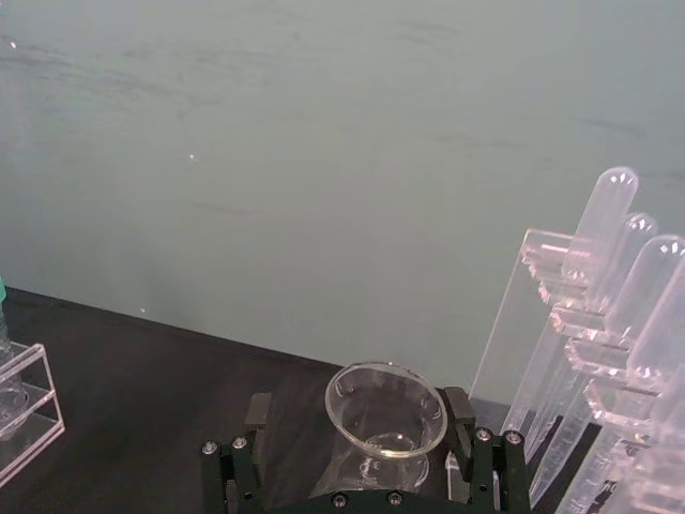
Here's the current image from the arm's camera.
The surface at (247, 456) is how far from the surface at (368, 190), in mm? 590
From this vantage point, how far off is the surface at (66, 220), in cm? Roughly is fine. 84
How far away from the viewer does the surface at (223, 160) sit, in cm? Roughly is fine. 72
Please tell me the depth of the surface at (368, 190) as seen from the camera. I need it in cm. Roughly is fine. 69
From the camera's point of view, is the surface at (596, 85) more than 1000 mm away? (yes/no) No.
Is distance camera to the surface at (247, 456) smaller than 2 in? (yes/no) No.
